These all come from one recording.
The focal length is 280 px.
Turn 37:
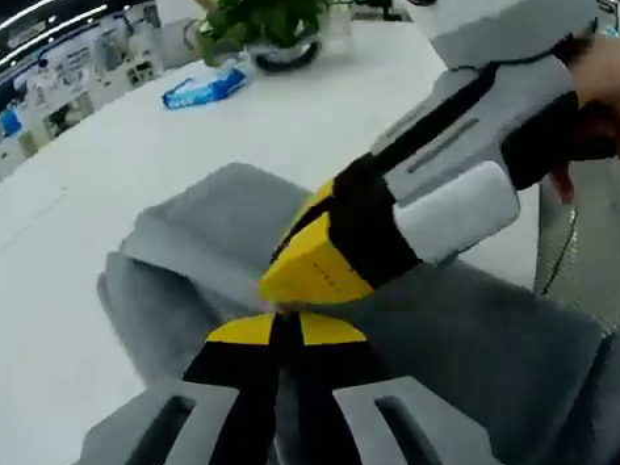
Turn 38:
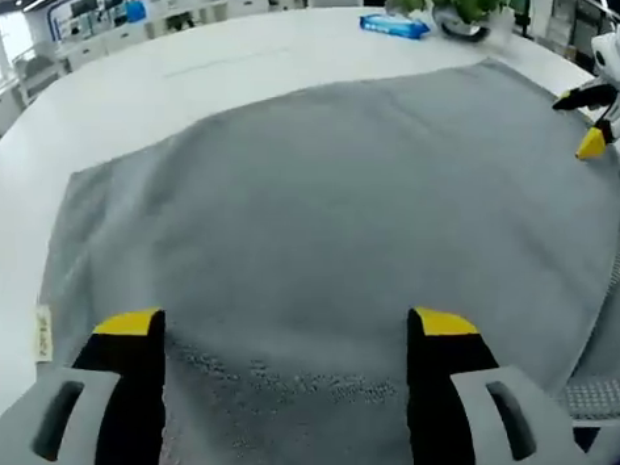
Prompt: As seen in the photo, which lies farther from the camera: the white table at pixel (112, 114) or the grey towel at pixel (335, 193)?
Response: The white table

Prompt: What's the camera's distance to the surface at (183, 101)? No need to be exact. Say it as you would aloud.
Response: Twelve inches

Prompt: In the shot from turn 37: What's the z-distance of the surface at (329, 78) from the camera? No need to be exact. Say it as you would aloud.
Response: Nineteen inches

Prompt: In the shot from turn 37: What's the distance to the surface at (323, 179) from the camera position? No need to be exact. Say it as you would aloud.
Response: Ten inches

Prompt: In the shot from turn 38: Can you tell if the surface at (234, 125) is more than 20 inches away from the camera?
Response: No

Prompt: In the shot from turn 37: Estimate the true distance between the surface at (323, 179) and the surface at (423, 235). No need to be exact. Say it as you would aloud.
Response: Eight inches

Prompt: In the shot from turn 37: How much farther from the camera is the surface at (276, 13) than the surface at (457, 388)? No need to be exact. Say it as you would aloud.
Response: Eleven inches

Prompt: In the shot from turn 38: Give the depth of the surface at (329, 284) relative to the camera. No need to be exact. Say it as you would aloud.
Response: Six inches

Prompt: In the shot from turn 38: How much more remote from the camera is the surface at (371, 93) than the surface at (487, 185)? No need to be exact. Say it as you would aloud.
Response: Four inches

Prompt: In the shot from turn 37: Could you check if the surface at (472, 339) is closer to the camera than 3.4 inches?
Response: No

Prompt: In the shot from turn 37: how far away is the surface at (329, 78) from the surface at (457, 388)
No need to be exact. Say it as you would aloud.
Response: Twenty-one inches

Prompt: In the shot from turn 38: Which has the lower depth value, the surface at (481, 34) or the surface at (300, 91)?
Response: The surface at (300, 91)

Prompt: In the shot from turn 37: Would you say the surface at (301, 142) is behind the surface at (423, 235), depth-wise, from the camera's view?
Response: Yes

